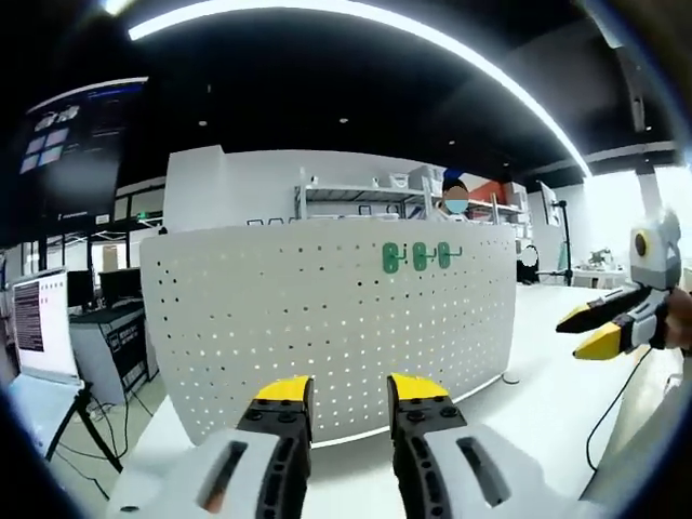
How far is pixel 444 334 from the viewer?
369 millimetres

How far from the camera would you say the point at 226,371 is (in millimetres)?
267

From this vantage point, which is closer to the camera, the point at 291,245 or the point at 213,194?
the point at 291,245

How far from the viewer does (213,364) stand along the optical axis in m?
0.262

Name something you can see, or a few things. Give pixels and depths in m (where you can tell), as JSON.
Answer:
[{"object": "white perforated mounting plate", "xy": [324, 324], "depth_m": 0.306}, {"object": "tripod-mounted screen", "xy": [43, 324]}, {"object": "cable", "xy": [611, 406]}]

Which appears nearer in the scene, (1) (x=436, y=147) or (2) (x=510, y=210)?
(1) (x=436, y=147)

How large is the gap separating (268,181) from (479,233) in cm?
271.5

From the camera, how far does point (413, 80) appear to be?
1.639 m

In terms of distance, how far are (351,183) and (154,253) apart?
292.3 centimetres

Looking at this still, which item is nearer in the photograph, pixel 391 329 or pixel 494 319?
pixel 391 329

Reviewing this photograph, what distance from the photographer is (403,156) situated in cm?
309.1

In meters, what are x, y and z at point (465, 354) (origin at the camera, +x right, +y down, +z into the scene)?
(0.233, 0.168, 0.389)

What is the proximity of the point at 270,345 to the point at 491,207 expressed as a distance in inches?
148.17

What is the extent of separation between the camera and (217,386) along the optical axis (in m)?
0.263

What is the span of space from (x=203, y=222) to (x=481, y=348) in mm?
2783

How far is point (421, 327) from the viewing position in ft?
1.154

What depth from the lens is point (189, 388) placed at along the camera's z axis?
24.9cm

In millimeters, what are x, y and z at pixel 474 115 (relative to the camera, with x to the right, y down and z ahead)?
(1585, -1936, 2063)
